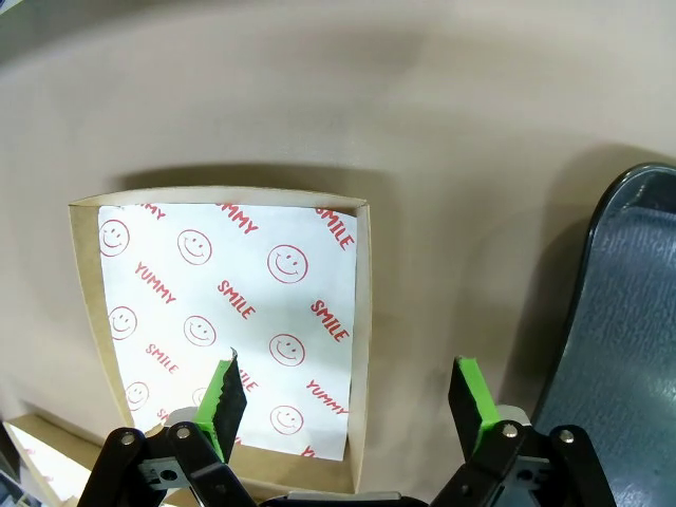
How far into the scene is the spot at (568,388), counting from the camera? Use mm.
157 millimeters

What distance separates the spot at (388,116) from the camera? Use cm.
13.2 centimeters

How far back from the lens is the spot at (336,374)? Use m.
0.169 meters

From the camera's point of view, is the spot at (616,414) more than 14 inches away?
no

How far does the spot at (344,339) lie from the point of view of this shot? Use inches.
6.4 inches

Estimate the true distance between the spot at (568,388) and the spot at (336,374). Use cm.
11.3 centimeters

